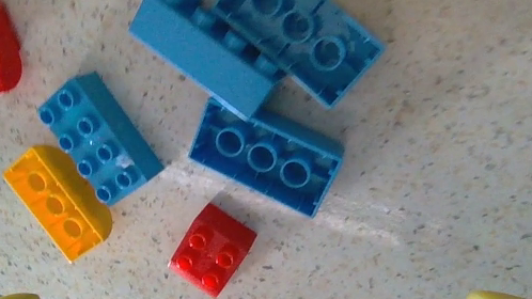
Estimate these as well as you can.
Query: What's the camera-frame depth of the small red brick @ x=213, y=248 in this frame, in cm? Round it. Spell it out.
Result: twenty-one centimetres
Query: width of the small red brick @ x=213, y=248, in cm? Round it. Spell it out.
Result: three centimetres
